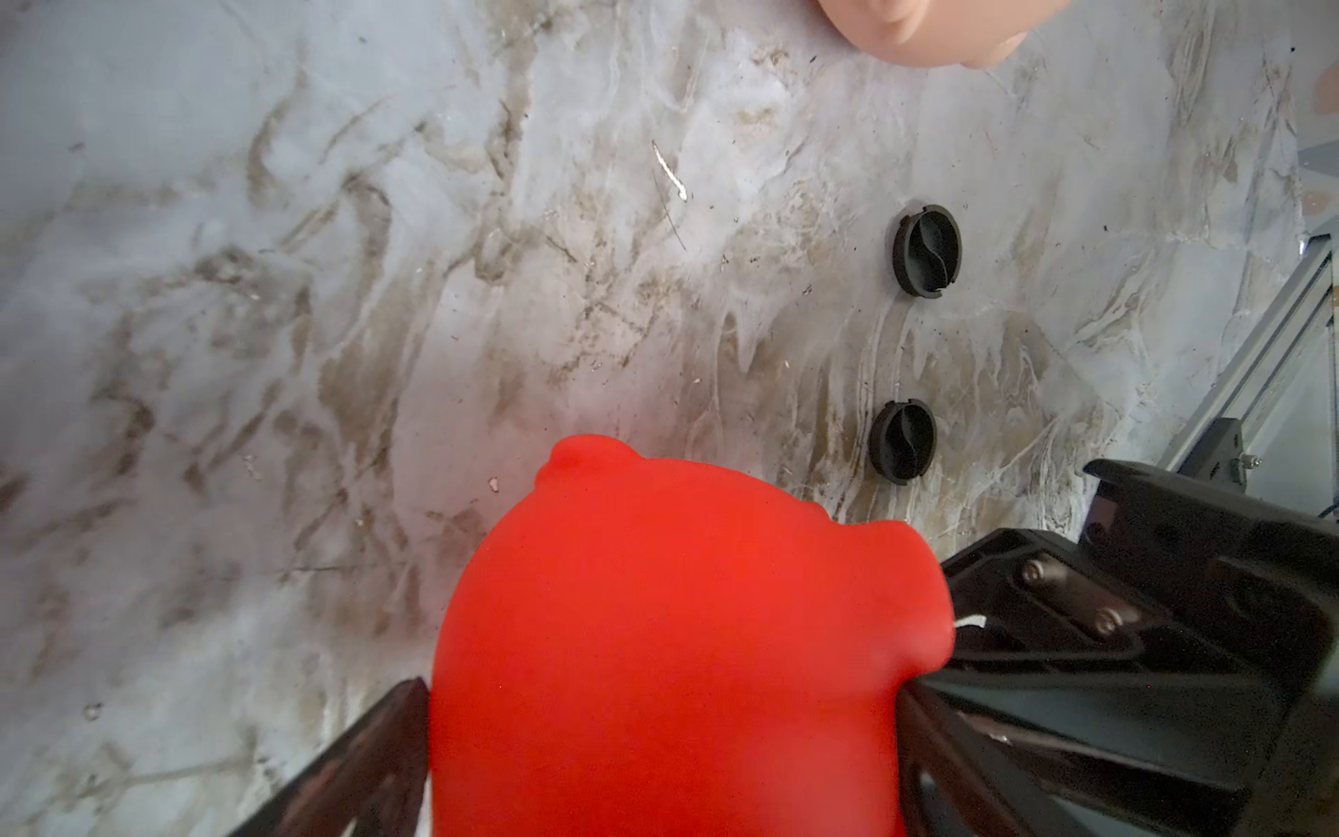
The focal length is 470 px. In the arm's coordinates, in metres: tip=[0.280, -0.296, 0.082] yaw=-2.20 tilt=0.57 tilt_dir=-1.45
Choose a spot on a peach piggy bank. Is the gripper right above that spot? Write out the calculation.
Peach piggy bank: pixel (685, 637)
Spot straight below the gripper: (661, 701)
Gap right in the image ≈ -0.003 m
Gap up in the image ≈ 0.021 m
Image right, in the arm's axes = (cos(yaw), sin(yaw)) = (cos(-2.20), sin(-2.20)) = (-0.589, -0.808)
Image up, in the arm's axes = (-sin(yaw), cos(yaw)) = (0.808, -0.589)
Move = gap right * image right + gap up * image up = -0.003 * (-0.589, -0.808) + 0.021 * (0.808, -0.589) = (0.019, -0.010) m
Goal = tip + move = (0.280, -0.296) + (0.019, -0.010) = (0.299, -0.306) m
Distance to move = sqrt(0.019^2 + (-0.010)^2) = 0.021 m
Lined up (within 0.02 m)? 0.021 >= 0.02, so no
